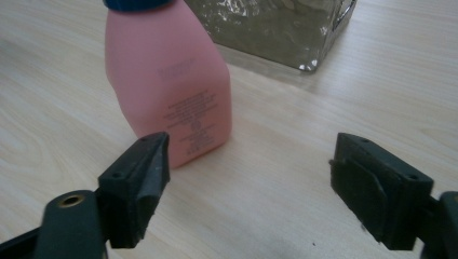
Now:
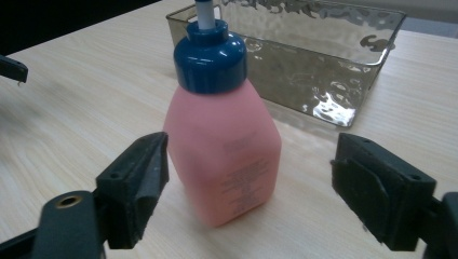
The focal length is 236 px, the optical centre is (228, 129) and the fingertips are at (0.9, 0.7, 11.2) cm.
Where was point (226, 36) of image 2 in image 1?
out of view
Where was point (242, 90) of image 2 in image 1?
[174, 8]
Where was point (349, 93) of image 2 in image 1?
[312, 33]
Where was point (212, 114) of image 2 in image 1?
[143, 36]
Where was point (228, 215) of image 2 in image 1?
[182, 155]
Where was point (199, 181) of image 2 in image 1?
[139, 114]
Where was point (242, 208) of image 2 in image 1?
[197, 148]
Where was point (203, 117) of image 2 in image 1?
[134, 39]
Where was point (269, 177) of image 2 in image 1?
[220, 114]
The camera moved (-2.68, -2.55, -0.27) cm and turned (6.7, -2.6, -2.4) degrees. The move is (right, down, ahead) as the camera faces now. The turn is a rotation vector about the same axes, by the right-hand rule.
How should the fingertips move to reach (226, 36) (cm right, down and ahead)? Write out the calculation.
Match in image 1: out of view, so can't triangulate
Depth by eye ≈ 11.2 cm
Right of the camera = (x − centre x) × depth ÷ focal length = (226 − 228) × 11.2 ÷ 236 = -0.1 cm
Down from the camera = (y − centre y) × depth ÷ focal length = (36 − 129) × 11.2 ÷ 236 = -4.4 cm
From the fingertips = (right, down, depth) − fingertips = (-0.1, -4.4, 11.2) − (0.9, 0.7, 11.2) = (-1.0, -5.1, 0.0) cm
Between the fingers? no
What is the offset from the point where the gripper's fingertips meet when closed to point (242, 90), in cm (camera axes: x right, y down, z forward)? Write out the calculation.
Match in image 1: (174, 8)
Lens distortion: small
Corrected for the turn = (174, 8) rotated by (-6.7, 2.6, 2.4) degrees = (192, 40)
Shift in x = 192 − 242 = -50 px
Pixels from centre = 192 − 228 = -36 px
Depth = (focal length × move right − pixels from centre × move ahead) ÷ shift = (236 × (-2.68) − (-36) × (-0.27)) ÷ (-50) = (-632.48 − 9.72) ÷ (-50) = -642.2 ÷ (-50) = 12.8 cm
Right of the camera = (x − centre x) × depth ÷ focal length = (242 − 228) × 12.8 ÷ 236 = 0.8 cm
Down from the camera = (y − centre y) × depth ÷ focal length = (90 − 129) × 12.8 ÷ 236 = -2.1 cm
From the fingertips = (right, down, depth) − fingertips = (0.8, -2.1, 12.8) − (0.9, 0.7, 11.2) = (-0.1, -2.8, 1.6) cm
Between the fingers? no
